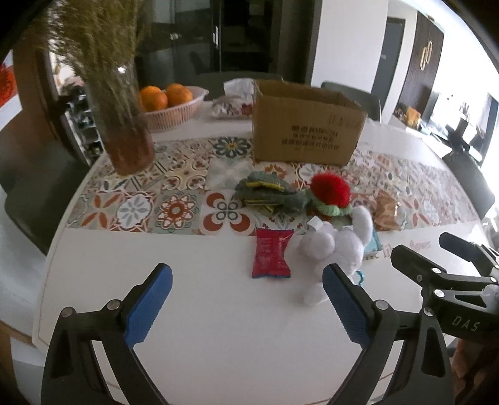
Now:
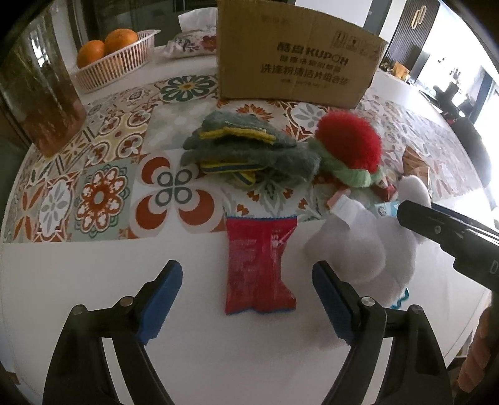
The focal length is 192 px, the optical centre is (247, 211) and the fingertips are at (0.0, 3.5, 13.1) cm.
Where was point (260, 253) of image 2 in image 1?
[272, 247]
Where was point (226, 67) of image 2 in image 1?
[258, 140]
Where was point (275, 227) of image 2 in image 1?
[281, 234]
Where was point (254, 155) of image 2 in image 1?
[274, 197]
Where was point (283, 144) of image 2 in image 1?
[288, 192]
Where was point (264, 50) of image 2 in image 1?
[283, 130]
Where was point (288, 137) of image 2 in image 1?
[291, 188]
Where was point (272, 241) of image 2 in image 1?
[279, 242]
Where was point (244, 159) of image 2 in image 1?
[268, 198]
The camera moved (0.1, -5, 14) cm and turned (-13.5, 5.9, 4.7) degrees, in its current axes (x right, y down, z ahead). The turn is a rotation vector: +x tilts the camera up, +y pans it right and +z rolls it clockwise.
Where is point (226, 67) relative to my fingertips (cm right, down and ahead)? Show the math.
Same point in image 1: (258, 140)
Lens distortion: too large to triangulate
Depth by eye ~ 18.6 cm
Right of the camera ~ -2.6 cm
Down from the camera ~ -17.8 cm
Offset = (right, down, depth) - fingertips = (-2.6, -17.8, 18.6) - (0.0, 3.5, 13.1) = (-2.6, -21.3, 5.5) cm
If I closed now, would that point be between the fingertips? no
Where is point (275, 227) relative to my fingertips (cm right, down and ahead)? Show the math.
Same point in image 1: (281, 234)
Lens distortion: small
With the camera's turn undone = (281, 234) rotated by (13.5, -5.9, -4.7) degrees = (261, 187)
Disparity in y = 187 - 227 = -40 px
Pixels from centre = 187 - 211 = -24 px
Depth = (focal length * move down - pixels from centre * move ahead) / disparity = (192 * (-5) - (-24) * 14) / (-40) = (-960 - (-336)) / (-40) = -624 / (-40) = 15.6 cm
Right of the camera = (x - centre x) * depth / focal length = (275 - 247) * 15.6 / 192 = 2.3 cm
Down from the camera = (y - centre y) * depth / focal length = (227 - 211) * 15.6 / 192 = 1.3 cm
Offset = (right, down, depth) - fingertips = (2.3, 1.3, 15.6) - (0.0, 3.5, 13.1) = (2.3, -2.2, 2.5) cm
If I closed now, would that point be between the fingertips? no
